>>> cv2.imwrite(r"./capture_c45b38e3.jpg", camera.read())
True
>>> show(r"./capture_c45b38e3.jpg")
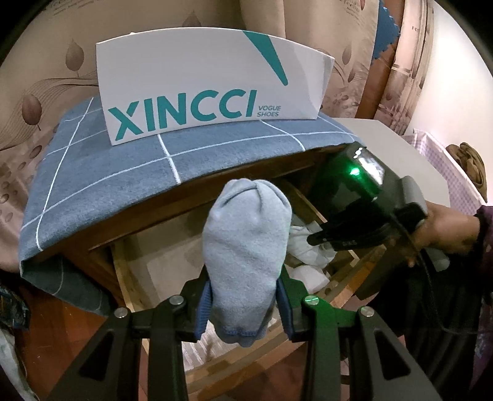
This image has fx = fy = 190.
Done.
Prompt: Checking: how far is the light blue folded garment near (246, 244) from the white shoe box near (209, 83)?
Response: 0.174 m

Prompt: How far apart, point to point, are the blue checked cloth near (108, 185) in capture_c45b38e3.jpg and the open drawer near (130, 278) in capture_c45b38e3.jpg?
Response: 0.219 m

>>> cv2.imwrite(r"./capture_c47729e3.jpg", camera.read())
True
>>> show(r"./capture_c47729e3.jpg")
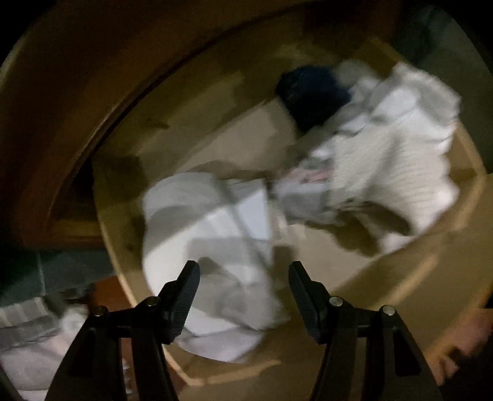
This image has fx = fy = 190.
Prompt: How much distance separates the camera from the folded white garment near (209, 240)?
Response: 0.138 m

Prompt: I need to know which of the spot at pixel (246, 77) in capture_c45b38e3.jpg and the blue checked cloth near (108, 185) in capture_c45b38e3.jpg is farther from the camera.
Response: the spot at pixel (246, 77) in capture_c45b38e3.jpg

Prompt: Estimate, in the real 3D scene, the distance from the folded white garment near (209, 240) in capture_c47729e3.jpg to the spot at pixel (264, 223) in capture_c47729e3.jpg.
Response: 0.044 m

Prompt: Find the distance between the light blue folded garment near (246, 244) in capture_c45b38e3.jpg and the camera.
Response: 0.094 m

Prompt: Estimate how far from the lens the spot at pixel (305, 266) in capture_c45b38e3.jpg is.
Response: 0.314 m

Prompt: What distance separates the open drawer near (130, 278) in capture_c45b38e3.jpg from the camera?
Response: 0.268 m

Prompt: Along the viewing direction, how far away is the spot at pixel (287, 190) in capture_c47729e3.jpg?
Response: 0.141 m

